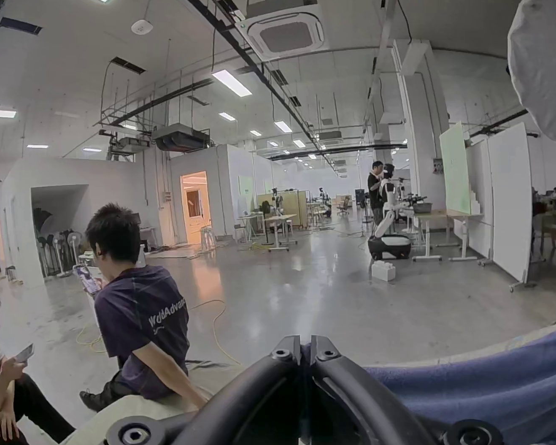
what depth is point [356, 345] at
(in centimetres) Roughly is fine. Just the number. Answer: 158
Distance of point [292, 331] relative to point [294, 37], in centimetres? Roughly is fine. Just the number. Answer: 338
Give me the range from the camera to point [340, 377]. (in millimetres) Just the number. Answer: 68
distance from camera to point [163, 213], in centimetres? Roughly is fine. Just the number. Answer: 698
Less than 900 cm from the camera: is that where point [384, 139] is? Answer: Yep.
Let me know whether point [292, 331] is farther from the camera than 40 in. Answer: Yep.
